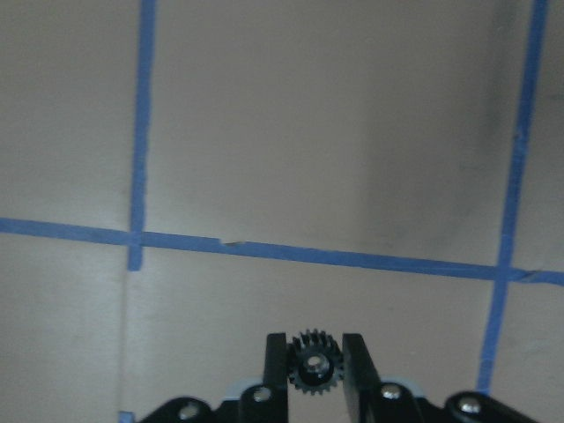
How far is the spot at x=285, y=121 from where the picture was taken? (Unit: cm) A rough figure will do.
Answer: 26cm
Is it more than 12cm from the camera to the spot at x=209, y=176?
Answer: yes
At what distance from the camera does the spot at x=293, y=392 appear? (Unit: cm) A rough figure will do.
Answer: 11cm
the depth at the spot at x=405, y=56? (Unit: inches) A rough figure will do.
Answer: 10in
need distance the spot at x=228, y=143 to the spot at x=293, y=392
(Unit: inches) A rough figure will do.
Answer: 7in
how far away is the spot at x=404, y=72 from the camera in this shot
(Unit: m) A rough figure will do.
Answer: 0.26m
